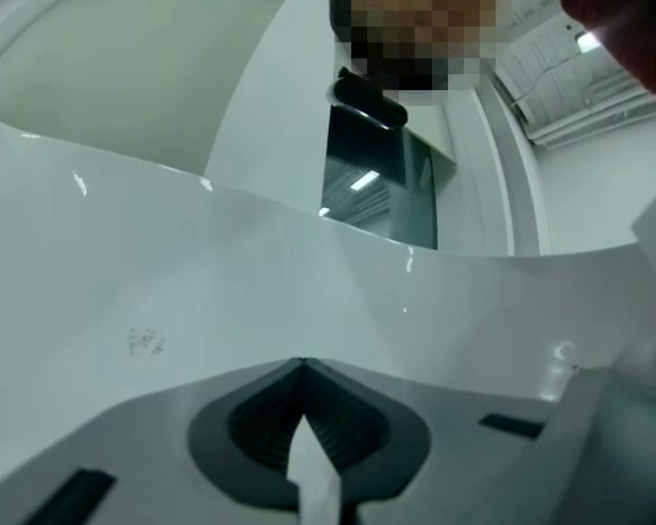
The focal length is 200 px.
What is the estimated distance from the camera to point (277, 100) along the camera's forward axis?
0.386 meters

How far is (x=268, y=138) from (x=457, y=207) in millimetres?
835

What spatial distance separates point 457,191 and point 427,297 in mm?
796

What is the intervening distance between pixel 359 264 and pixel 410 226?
0.938m

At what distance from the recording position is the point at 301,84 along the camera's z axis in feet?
1.371

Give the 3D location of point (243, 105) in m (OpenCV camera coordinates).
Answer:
(-0.181, -0.352, 0.349)

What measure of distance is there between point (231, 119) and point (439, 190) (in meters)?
0.950

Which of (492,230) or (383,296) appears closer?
(383,296)

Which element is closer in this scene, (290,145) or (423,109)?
(290,145)

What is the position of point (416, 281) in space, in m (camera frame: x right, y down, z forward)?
(0.128, 0.028, 0.278)

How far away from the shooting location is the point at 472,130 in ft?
2.422

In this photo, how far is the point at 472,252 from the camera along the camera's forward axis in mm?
737

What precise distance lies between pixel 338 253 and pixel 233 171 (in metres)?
0.269

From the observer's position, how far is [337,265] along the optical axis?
0.242 m

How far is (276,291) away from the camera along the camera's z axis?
204mm

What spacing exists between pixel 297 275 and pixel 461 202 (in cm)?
90.1

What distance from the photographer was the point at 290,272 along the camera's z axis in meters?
0.215

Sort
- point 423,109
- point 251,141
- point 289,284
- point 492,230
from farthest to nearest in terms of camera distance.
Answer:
point 423,109 → point 492,230 → point 251,141 → point 289,284

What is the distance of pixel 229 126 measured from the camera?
336 mm

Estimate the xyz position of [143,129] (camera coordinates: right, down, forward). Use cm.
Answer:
(-52.0, -38.9, 36.6)

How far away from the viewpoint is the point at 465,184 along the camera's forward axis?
77.8cm

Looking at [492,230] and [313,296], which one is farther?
[492,230]

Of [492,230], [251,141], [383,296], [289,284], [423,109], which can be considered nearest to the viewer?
[289,284]
